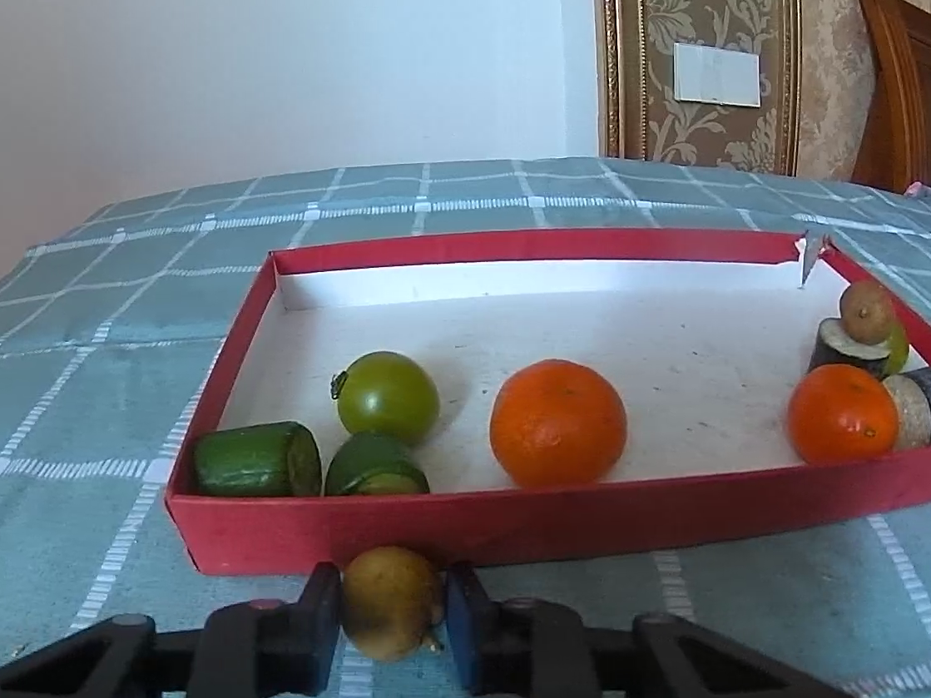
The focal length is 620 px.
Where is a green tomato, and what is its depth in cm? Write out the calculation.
Location: (387, 396)
Opposite edges: (331, 384), (439, 407)
Apparent size = √((439 - 331)² + (407 - 384)²) = 110 px
Actual size ≈ 3.8 cm
Distance = focal length · actual size / apparent size = 620 · 3.8 / 110 = 21.4 cm
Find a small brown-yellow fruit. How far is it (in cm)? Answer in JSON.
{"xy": [389, 603], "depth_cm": 13.8}
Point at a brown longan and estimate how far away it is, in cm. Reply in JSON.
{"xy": [864, 308], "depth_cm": 19.2}
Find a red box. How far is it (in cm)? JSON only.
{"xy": [576, 520], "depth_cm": 16.4}
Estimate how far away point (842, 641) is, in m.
0.138
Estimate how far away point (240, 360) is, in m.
0.248
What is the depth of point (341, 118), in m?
0.782
